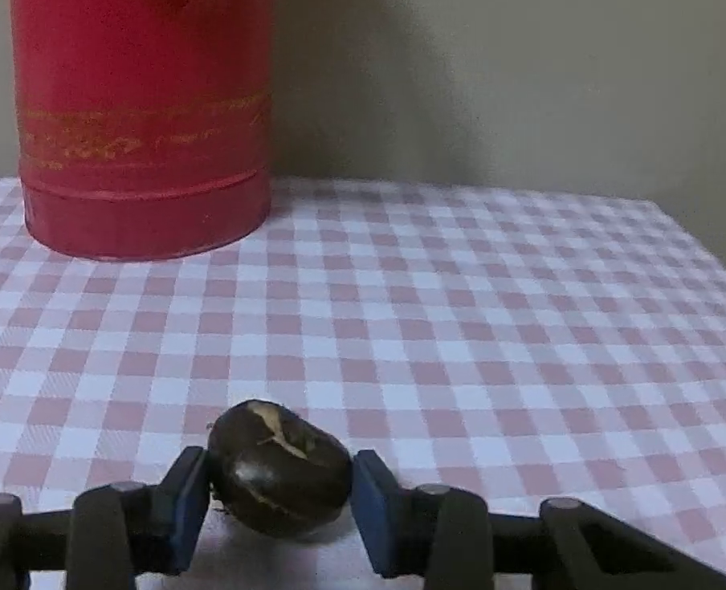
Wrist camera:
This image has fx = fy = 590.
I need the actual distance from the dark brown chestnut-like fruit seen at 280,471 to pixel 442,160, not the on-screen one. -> around 363mm
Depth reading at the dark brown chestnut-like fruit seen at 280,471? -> around 131mm
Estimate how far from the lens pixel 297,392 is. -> around 227mm
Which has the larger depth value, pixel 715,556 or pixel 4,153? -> pixel 4,153
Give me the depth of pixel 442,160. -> around 454mm
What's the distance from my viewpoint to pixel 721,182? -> around 490mm
